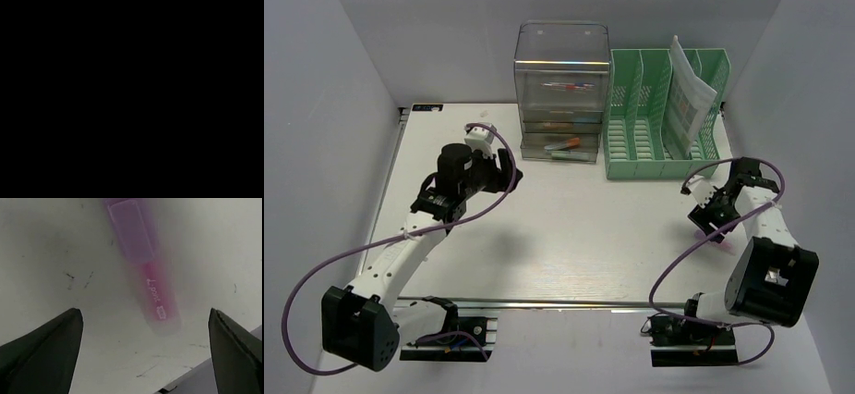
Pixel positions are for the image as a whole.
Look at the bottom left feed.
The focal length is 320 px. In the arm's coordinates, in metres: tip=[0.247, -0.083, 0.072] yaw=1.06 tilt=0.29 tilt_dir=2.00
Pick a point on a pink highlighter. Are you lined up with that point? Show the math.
Pink highlighter: pixel (141, 266)
Where the gripper would land: (133, 253)
Offset right in the picture: about 0.005 m
Offset up in the picture: about -0.012 m
Picture right, in the arm's axes = (cos(yaw), sin(yaw)) = (cos(1.06), sin(1.06)) = (0.489, 0.872)
Picture up, in the arm's axes = (-sin(yaw), cos(yaw)) = (-0.872, 0.489)
Move = offset right * picture right + offset up * picture up = 0.005 * (0.489, 0.872) + (-0.012) * (-0.872, 0.489) = (0.013, -0.002) m
Goal = tip + move = (0.247, -0.083) + (0.013, -0.002) = (0.260, -0.085) m
Length of the move = sqrt(0.013^2 + (-0.002)^2) = 0.013 m
Lined up (within 0.02 m)? 0.013 < 0.02, so yes
